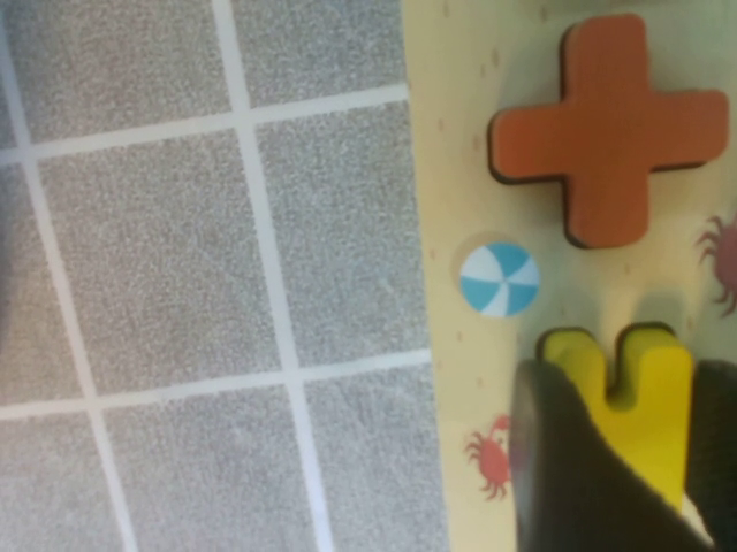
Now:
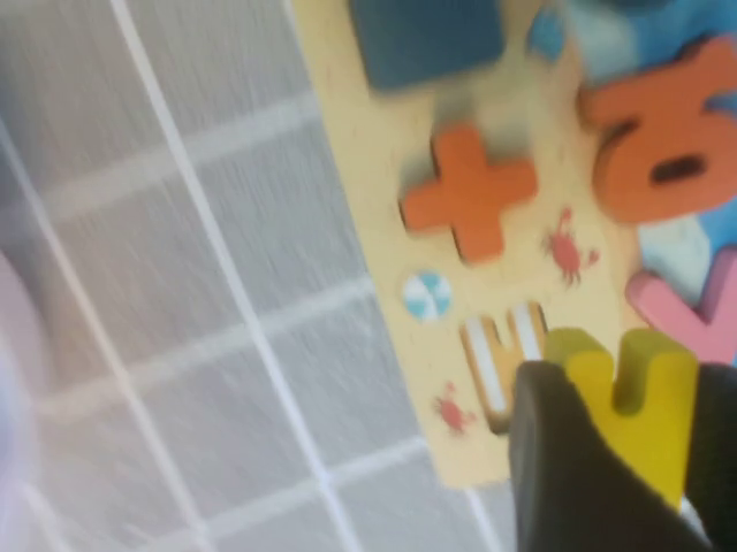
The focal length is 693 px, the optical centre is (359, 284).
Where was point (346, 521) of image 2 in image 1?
out of view
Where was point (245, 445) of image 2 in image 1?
[240, 525]
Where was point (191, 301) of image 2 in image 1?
[211, 317]
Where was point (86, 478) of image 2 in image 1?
[19, 517]
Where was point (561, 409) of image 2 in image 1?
on the gripper
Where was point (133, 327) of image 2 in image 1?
[122, 333]
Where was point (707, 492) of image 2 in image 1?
on the gripper
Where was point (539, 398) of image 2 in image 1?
on the gripper
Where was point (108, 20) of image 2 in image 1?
out of view
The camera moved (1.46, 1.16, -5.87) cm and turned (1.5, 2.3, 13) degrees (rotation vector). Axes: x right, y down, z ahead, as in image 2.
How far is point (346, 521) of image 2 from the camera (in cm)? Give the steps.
Same point in image 1: out of view, so can't triangulate
Estimated depth ≈ 20.5 cm
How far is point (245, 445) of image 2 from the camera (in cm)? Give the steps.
Same point in image 1: (240, 525)
Lens distortion: small
Without the rotation = (240, 525) rotated by (-1.5, -2.3, -13) degrees = (271, 571)
Shift in y = 571 - 445 = 126 px
Pixels from centre = 571 - 284 = 287 px
Depth = (focal length · move down - pixels from centre · move ahead) / shift = (693 · 1.16 - 287 · (-5.87)) / 126 = (803.88 - (-1684.69)) / 126 = 2488.57 / 126 = 19.8 cm
